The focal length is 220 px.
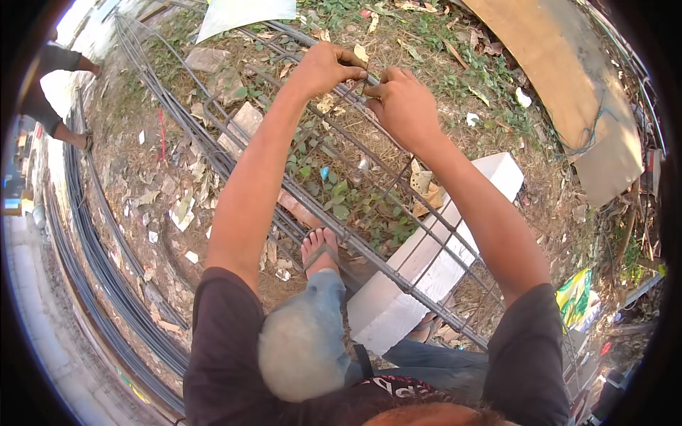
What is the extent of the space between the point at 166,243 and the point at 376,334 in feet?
2.56

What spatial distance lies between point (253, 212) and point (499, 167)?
52.9 cm

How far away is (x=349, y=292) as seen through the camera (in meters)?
0.64

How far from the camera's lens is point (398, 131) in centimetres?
26.3

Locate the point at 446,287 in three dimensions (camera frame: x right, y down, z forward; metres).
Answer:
(0.241, 0.175, 0.433)

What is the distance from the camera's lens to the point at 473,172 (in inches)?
9.40

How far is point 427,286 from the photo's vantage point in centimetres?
43.0

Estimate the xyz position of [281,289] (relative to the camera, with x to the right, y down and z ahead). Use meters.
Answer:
(-0.186, 0.255, 0.649)

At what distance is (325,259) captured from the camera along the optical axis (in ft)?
1.88

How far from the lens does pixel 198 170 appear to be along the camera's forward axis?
635mm

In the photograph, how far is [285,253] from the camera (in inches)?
25.02

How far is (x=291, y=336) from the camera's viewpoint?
0.19 meters

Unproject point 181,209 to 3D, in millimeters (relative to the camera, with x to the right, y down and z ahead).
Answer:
(-554, 0, 620)

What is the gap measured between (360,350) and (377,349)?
0.05 metres

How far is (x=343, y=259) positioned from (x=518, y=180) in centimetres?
55.7

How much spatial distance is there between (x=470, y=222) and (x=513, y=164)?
13.83 inches

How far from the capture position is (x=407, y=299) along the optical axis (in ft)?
1.42

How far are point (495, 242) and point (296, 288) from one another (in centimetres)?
57.6
